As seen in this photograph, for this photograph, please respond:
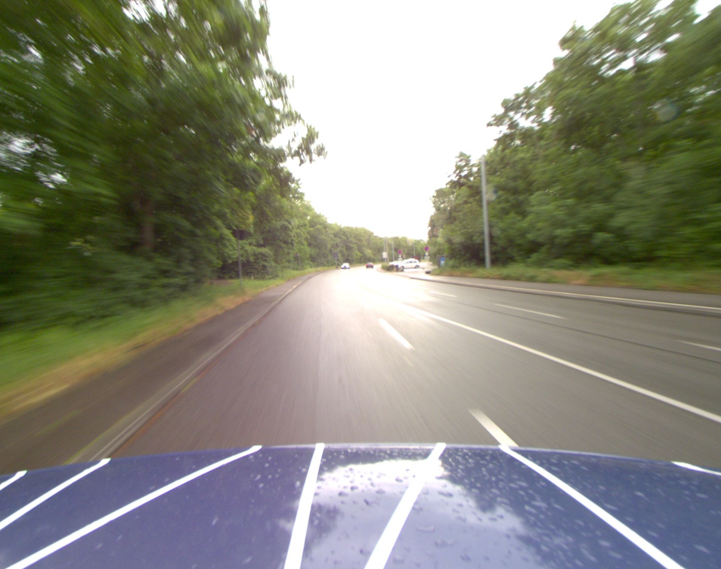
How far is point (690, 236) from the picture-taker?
48.5 ft

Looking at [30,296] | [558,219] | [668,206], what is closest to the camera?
[30,296]

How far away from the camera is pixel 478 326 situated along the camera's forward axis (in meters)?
9.13

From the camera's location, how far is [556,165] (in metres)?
22.9

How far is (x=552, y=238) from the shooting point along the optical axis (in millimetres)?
20999

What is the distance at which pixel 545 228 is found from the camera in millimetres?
23039

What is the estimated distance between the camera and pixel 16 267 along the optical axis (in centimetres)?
650

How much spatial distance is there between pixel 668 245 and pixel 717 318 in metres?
7.55

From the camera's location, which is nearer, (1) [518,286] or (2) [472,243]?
(1) [518,286]

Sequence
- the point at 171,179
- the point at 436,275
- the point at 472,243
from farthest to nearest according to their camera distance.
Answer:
1. the point at 436,275
2. the point at 472,243
3. the point at 171,179

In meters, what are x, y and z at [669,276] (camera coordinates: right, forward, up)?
(10.70, 13.89, 0.33)

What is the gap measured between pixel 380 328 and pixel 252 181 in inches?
228

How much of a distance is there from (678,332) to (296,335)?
8.09 meters

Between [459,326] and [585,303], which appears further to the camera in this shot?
[585,303]

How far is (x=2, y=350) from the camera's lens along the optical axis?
194 inches

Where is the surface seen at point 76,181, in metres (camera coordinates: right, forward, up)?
(-4.91, 5.55, 1.77)

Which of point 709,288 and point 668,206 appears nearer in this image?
point 709,288

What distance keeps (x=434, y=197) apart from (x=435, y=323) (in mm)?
71473

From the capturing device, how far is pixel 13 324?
556 cm

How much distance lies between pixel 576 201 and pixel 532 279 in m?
7.30

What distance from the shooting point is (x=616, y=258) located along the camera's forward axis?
1876 cm

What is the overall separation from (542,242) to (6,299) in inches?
909

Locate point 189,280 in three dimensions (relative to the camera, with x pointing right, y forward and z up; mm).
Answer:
(-6181, 12227, 151)
